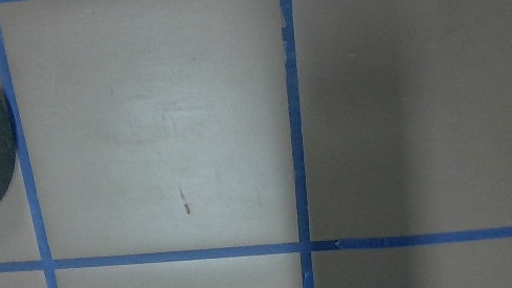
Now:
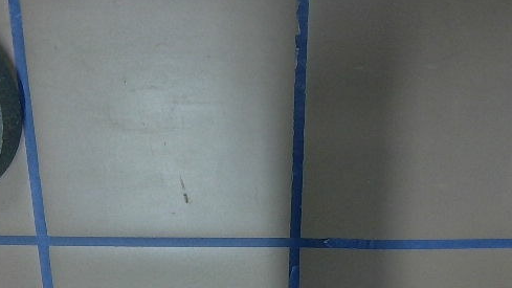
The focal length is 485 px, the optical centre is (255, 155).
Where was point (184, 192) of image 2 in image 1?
[185, 202]
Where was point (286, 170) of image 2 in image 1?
[287, 170]
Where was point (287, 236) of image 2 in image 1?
[296, 240]
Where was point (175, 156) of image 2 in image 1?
[171, 166]
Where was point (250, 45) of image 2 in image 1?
[236, 43]
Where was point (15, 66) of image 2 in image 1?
[1, 88]
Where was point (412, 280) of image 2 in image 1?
[434, 276]
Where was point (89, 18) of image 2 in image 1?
[70, 32]
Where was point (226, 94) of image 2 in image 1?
[217, 97]
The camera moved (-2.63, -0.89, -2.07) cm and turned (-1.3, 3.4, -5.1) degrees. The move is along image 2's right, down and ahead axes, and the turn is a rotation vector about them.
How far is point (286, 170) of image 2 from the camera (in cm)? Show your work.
Same point in image 1: (287, 170)
Lens distortion: small
Corrected for the turn = (287, 170) rotated by (1.3, -3.4, 5.1) degrees = (257, 160)
Shift in x = 257 - 286 = -29 px
Pixels from centre = 257 - 255 = 2 px
Depth = (focal length * move right - pixels from centre * move ahead) / shift = (485 * (-2.63) - 2 * (-2.07)) / (-29) = (-1275.55 - (-4.14)) / (-29) = -1271.41 / (-29) = 43.8 cm
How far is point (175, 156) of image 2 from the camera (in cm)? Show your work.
Same point in image 1: (171, 166)
Lens distortion: small
Corrected for the turn = (171, 166) rotated by (1.3, -3.4, 5.1) degrees = (141, 146)
Shift in x = 141 - 175 = -34 px
Pixels from centre = 141 - 255 = -114 px
Depth = (focal length * move right - pixels from centre * move ahead) / shift = (485 * (-2.63) - (-114) * (-2.07)) / (-34) = (-1275.55 - 235.98) / (-34) = -1511.53 / (-34) = 44.5 cm
